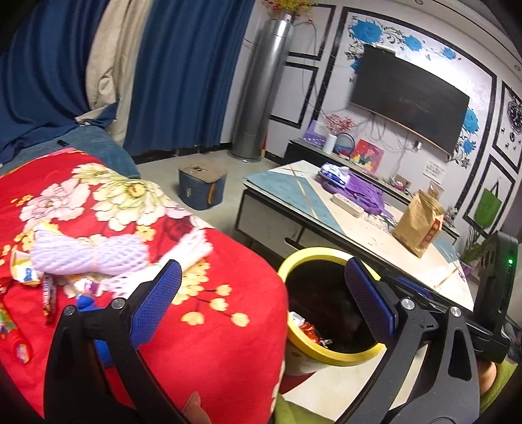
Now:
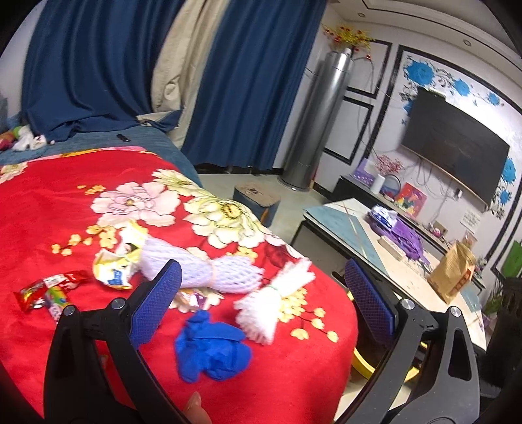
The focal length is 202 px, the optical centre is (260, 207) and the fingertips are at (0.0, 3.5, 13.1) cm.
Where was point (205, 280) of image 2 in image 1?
[85, 264]
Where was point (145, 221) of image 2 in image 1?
[58, 218]
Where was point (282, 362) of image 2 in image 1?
[167, 353]
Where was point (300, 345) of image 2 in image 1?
[191, 333]
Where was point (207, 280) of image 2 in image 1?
[88, 263]
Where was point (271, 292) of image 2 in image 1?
[151, 269]
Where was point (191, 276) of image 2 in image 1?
[67, 261]
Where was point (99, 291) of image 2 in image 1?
[22, 291]
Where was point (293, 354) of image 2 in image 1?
[181, 343]
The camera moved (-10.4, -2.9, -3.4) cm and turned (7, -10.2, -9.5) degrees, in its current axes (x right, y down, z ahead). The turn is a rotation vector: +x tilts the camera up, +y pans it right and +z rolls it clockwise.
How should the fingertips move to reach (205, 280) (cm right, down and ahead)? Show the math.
In image 1: (85, 264)
Lens distortion: too large to triangulate
Depth by eye ≈ 20.1 cm
Right of the camera ≈ -6.0 cm
Down from the camera ≈ 7.8 cm
Offset = (right, down, depth) - fingertips = (-6.0, 7.8, 20.1) - (0.0, 3.5, 13.1) = (-6.0, 4.3, 7.0) cm
Would closing now pinch that exact spot? no
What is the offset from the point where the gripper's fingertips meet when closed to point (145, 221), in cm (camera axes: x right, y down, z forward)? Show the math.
In image 1: (58, 218)
Lens distortion: too large to triangulate
Depth by eye ≈ 28.8 cm
Right of the camera ≈ -18.6 cm
Down from the camera ≈ 2.3 cm
Offset = (right, down, depth) - fingertips = (-18.6, 2.3, 28.8) - (0.0, 3.5, 13.1) = (-18.6, -1.2, 15.7) cm
Would closing now pinch that exact spot? no
